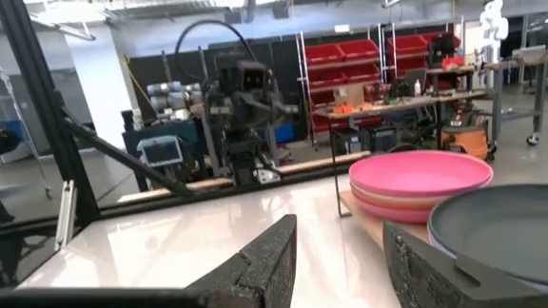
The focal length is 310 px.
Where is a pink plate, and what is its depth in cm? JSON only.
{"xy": [413, 174], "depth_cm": 48.8}
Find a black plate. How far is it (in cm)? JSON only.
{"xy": [491, 224], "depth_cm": 32.9}
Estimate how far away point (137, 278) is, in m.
0.443
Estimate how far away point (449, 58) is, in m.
3.639
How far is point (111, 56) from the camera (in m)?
3.871
